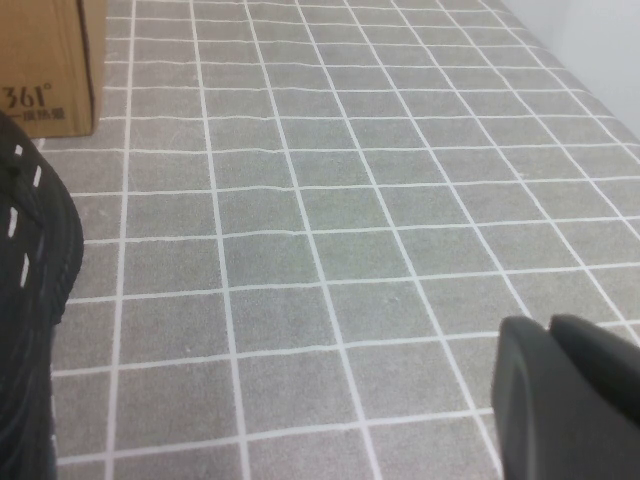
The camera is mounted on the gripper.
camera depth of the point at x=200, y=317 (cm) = 27.1
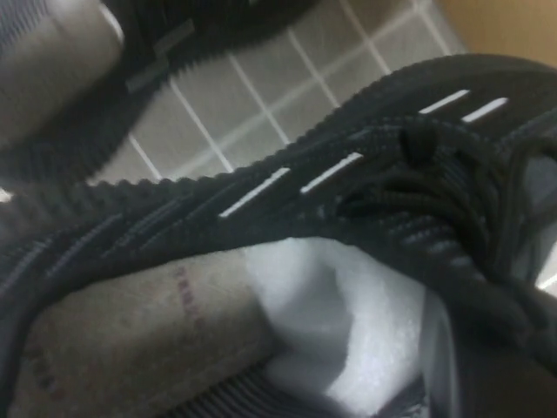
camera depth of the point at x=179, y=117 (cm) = 32.8
